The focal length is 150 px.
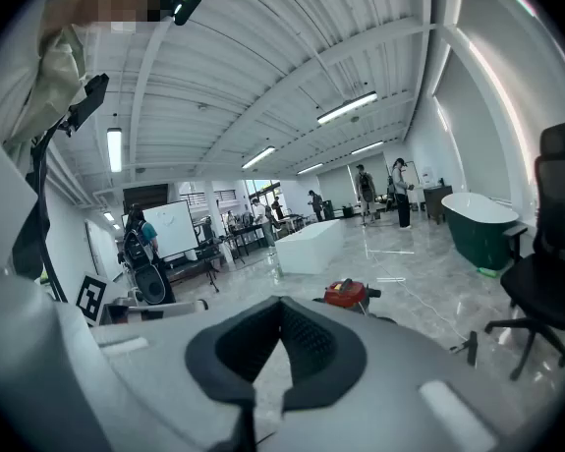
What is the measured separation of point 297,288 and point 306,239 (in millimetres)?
699

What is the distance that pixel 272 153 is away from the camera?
13.992 feet

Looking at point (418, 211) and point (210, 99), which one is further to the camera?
point (418, 211)

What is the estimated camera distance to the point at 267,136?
3.22 m

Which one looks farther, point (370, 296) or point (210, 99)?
point (210, 99)

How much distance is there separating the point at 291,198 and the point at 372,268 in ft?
12.32

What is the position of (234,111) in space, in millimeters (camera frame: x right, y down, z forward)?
(-823, -1956, 2079)

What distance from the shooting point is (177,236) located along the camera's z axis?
7.410 ft

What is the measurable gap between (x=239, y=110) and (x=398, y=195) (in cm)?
360.3

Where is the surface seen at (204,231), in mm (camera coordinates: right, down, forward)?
(-2381, 173, 4237)

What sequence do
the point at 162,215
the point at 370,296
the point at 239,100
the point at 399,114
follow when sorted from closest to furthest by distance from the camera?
the point at 370,296
the point at 239,100
the point at 162,215
the point at 399,114

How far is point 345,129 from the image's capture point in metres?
3.61

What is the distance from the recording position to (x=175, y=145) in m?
2.38

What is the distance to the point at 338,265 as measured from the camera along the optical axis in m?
2.21

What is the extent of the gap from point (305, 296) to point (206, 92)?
3.00m

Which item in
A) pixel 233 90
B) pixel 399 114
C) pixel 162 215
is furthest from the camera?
pixel 399 114

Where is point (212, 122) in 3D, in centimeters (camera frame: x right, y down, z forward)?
(-124.5, -184.7, 216.5)

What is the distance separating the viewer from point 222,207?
196.51 inches

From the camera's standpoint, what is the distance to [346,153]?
4.60 metres

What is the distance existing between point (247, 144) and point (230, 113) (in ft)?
4.18

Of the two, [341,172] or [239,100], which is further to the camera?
[341,172]

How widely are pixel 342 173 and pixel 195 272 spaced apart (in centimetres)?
568.8

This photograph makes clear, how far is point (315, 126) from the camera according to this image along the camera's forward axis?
10.523ft
